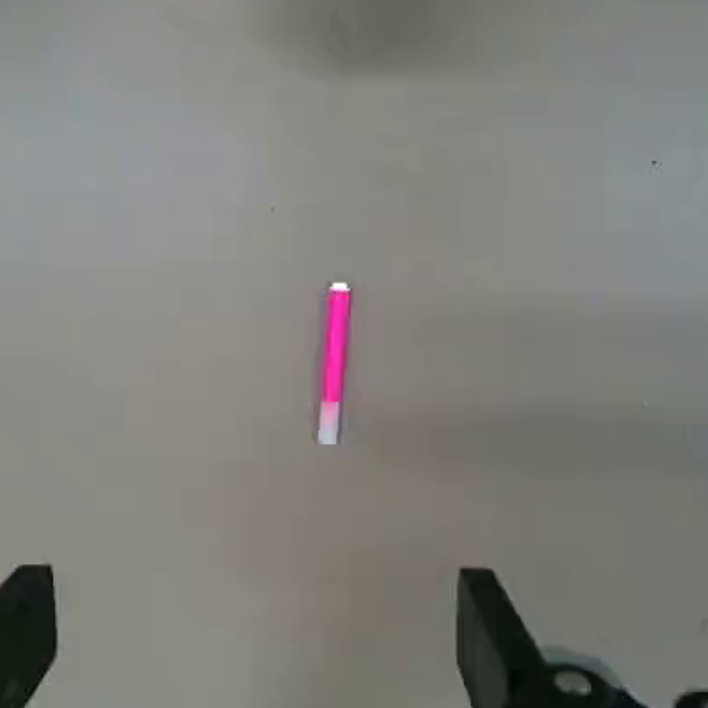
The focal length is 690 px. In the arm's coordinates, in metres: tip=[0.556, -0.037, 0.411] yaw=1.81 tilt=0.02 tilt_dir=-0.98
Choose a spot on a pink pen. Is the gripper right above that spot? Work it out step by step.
Pink pen: at (335, 349)
Going straight down, the gripper lands at: (306, 348)
Offset right in the picture ≈ 0.024 m
Offset up in the picture ≈ -0.001 m
Picture right, in the arm's axes = (cos(yaw), sin(yaw)) = (cos(1.81), sin(1.81)) = (-0.237, 0.972)
Picture up, in the arm's axes = (-sin(yaw), cos(yaw)) = (-0.972, -0.237)
Move = offset right × picture right + offset up × picture up = 0.024 × (-0.237, 0.972) + (-0.001) × (-0.972, -0.237) = (-0.005, 0.024) m
Target = tip + move = (0.556, -0.037) + (-0.005, 0.024) = (0.551, -0.013) m
Distance to move = √((-0.005)² + 0.024²) = 0.025 m
Lined up (within 0.02 m)? 0.025 ≥ 0.02, so no
